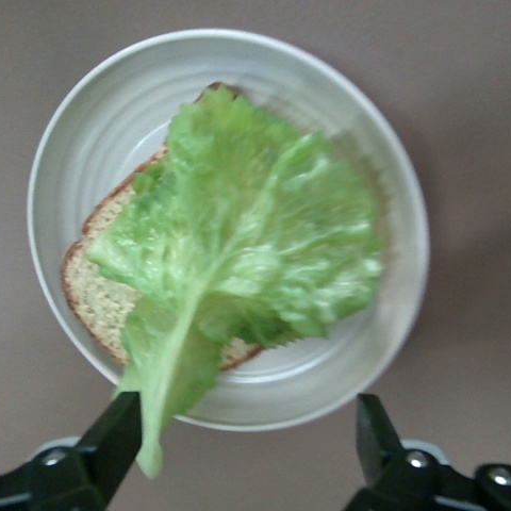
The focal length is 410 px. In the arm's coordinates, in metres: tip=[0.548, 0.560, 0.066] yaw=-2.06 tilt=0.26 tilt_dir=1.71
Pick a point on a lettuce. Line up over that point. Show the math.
Lettuce: pixel (243, 238)
Going straight down, the gripper lands at: (287, 328)
Error right in the picture ≈ -0.011 m
Error up in the picture ≈ 0.062 m
Picture right, in the arm's axes = (cos(yaw), sin(yaw)) = (cos(-2.06), sin(-2.06)) = (-0.470, -0.883)
Picture up, in the arm's axes = (-sin(yaw), cos(yaw)) = (0.883, -0.470)
Move = error right · picture right + error up · picture up = -0.011 · (-0.470, -0.883) + 0.062 · (0.883, -0.470) = (0.060, -0.019) m
Target = tip + move = (0.548, 0.560) + (0.060, -0.019) = (0.608, 0.541) m
Length of the move = √(0.060² + (-0.019)²) = 0.063 m
Lined up to begin with (within 0.02 m)? 0.063 ≥ 0.02, so no
